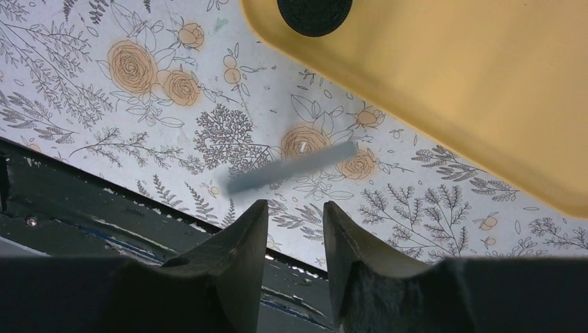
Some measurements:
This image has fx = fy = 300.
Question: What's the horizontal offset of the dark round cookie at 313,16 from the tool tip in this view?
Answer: right 1.1 centimetres

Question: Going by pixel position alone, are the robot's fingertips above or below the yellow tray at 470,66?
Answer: below

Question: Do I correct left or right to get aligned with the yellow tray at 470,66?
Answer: right

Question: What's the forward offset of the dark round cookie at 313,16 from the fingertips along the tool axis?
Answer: 10.6 centimetres

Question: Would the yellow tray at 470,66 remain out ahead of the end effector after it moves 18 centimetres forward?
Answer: no

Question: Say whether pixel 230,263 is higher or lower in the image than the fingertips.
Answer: lower

